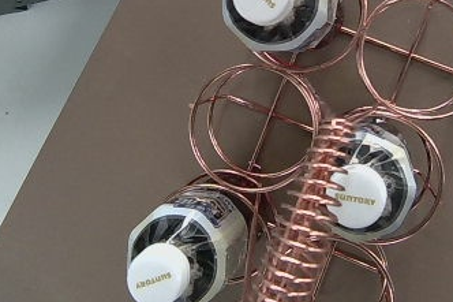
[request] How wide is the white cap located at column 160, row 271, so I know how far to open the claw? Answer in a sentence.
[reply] My estimate is 3.2 centimeters.
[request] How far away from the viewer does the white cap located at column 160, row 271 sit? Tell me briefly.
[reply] 32.7 centimeters from the camera.
